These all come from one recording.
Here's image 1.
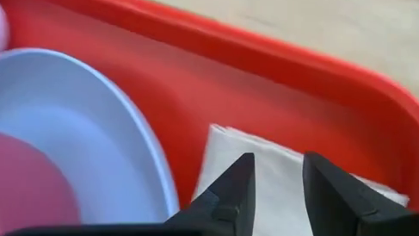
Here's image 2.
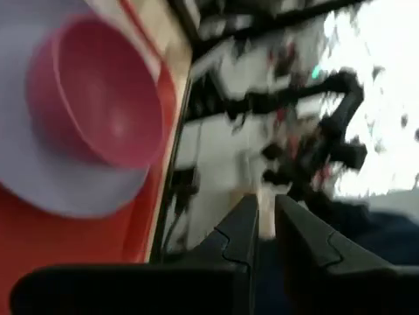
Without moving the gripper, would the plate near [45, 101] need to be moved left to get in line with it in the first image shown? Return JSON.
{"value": false}
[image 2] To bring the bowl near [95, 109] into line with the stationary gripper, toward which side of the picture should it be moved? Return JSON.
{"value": "right"}
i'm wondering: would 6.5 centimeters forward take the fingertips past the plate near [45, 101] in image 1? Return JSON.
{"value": false}
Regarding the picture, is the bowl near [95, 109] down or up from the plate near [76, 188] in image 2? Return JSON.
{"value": "up"}
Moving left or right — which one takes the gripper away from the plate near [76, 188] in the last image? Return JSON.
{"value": "right"}
